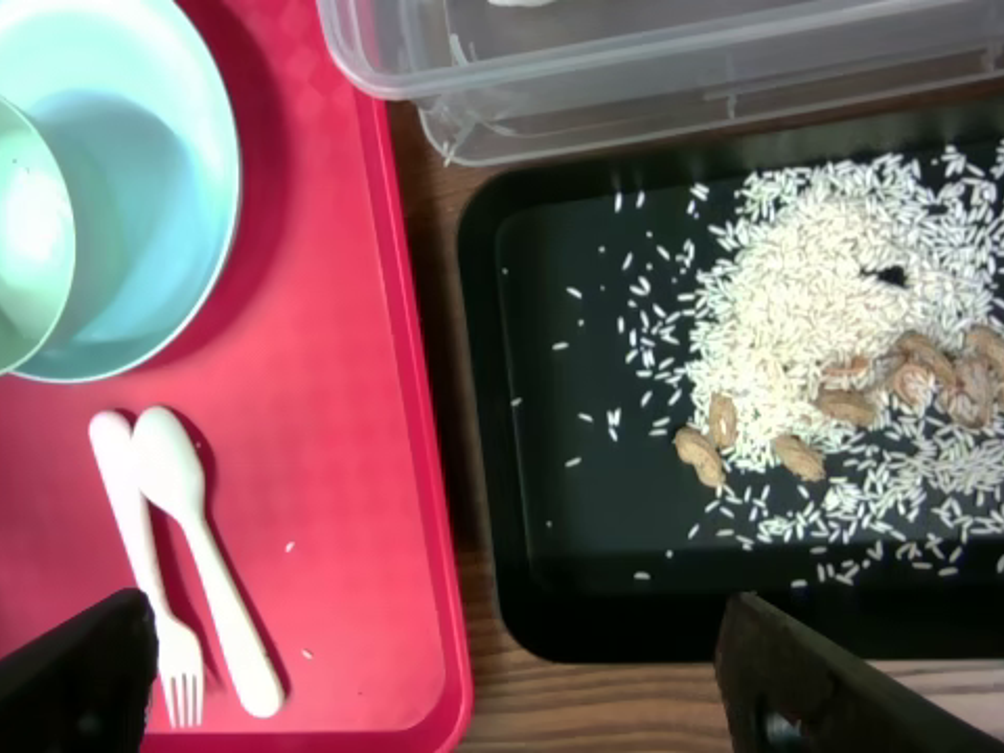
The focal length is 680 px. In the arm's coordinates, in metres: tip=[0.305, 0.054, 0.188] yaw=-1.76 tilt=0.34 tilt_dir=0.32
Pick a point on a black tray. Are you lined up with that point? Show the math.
Black tray: at (592, 523)
Going straight down, the gripper lands at: (516, 397)
Offset right in the image ~ 0.033 m
Offset up in the image ~ -0.053 m
Image right, in the arm's axes = (cos(yaw), sin(yaw)) = (cos(-1.76), sin(-1.76)) = (-0.188, -0.982)
Image up, in the arm's axes = (-sin(yaw), cos(yaw)) = (0.982, -0.188)
Move = offset right * image right + offset up * image up = 0.033 * (-0.188, -0.982) + (-0.053) * (0.982, -0.188) = (-0.058, -0.022) m
Goal = tip + move = (0.305, 0.054) + (-0.058, -0.022) = (0.247, 0.032) m
Distance to move = sqrt((-0.058)**2 + (-0.022)**2) = 0.062 m
Lined up (within 0.02 m)? 0.062 >= 0.02, so no
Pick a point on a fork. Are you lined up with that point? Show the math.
Fork: at (109, 427)
Going straight down, the gripper lands at: (516, 397)
Offset right in the image ~ -0.191 m
Offset up in the image ~ -0.021 m
Image right, in the arm's axes = (cos(yaw), sin(yaw)) = (cos(-1.76), sin(-1.76)) = (-0.188, -0.982)
Image up, in the arm's axes = (-sin(yaw), cos(yaw)) = (0.982, -0.188)
Move = offset right * image right + offset up * image up = -0.191 * (-0.188, -0.982) + (-0.021) * (0.982, -0.188) = (0.015, 0.192) m
Goal = tip + move = (0.305, 0.054) + (0.015, 0.192) = (0.320, 0.246) m
Distance to move = sqrt(0.015**2 + 0.192**2) = 0.193 m
Lined up (within 0.02 m)? 0.193 >= 0.02, so no
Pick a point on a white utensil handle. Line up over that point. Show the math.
White utensil handle: at (258, 687)
Going straight down, the gripper lands at: (516, 397)
Offset right in the image ~ -0.120 m
Offset up in the image ~ -0.145 m
Image right, in the arm's axes = (cos(yaw), sin(yaw)) = (cos(-1.76), sin(-1.76)) = (-0.188, -0.982)
Image up, in the arm's axes = (-sin(yaw), cos(yaw)) = (0.982, -0.188)
Move = offset right * image right + offset up * image up = -0.120 * (-0.188, -0.982) + (-0.145) * (0.982, -0.188) = (-0.120, 0.145) m
Goal = tip + move = (0.305, 0.054) + (-0.120, 0.145) = (0.185, 0.199) m
Distance to move = sqrt((-0.120)**2 + 0.145**2) = 0.188 m
Lined up already (within 0.02 m)? 0.188 >= 0.02, so no
